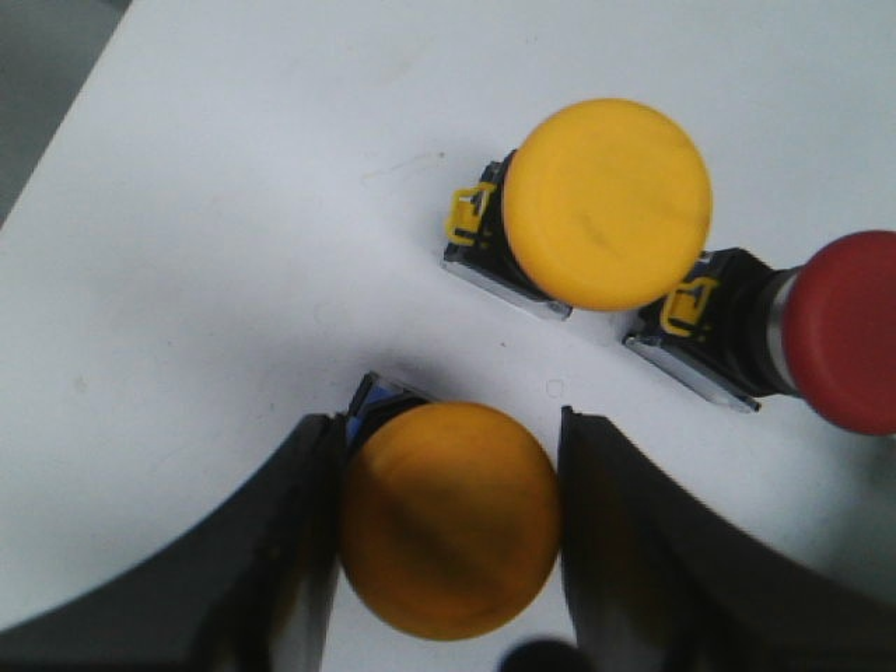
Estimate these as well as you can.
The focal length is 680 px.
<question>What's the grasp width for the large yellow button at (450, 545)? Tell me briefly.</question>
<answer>Roughly 3.5 cm.</answer>
